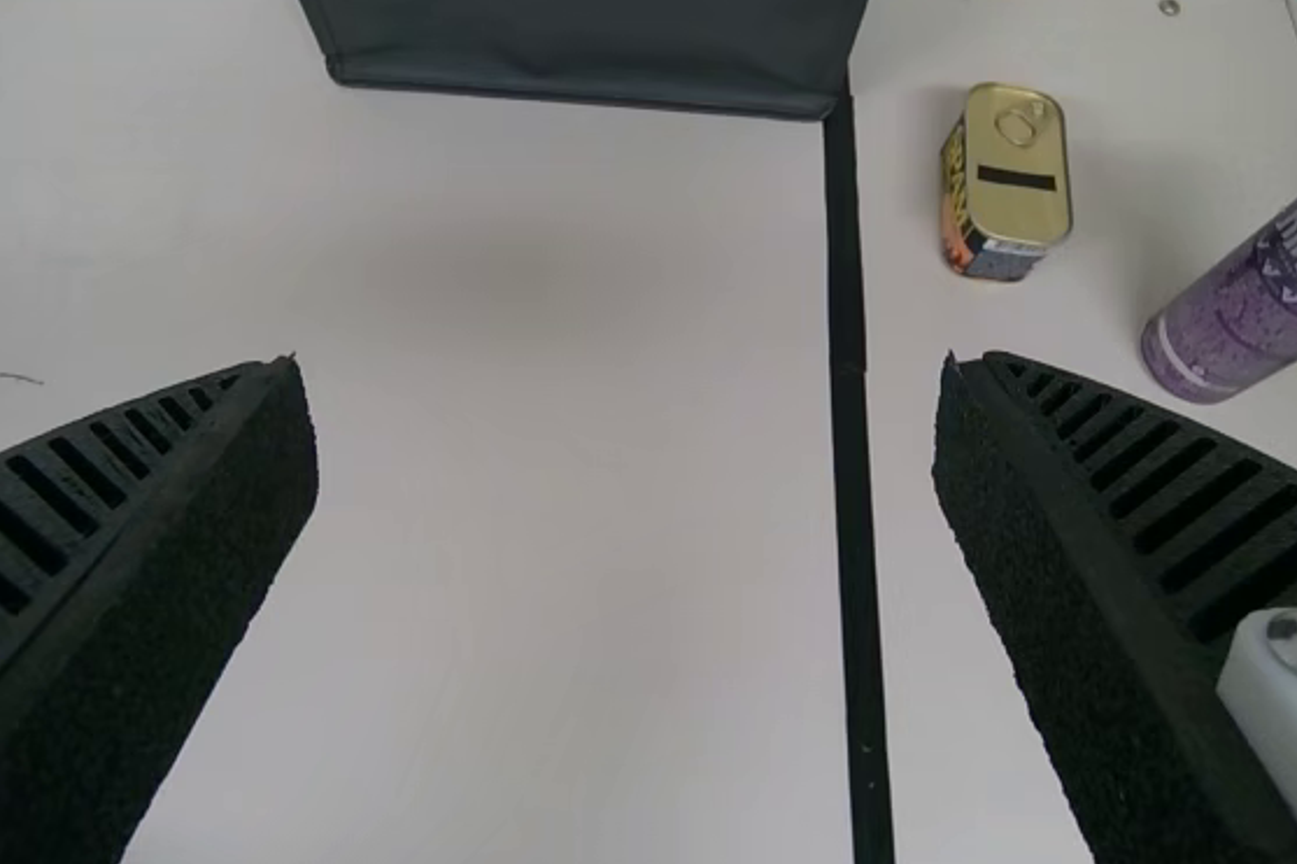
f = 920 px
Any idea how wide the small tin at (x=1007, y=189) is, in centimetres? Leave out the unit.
6.3
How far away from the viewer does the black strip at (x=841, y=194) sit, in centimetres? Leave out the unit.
52.3
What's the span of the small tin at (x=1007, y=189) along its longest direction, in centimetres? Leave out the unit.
10.9
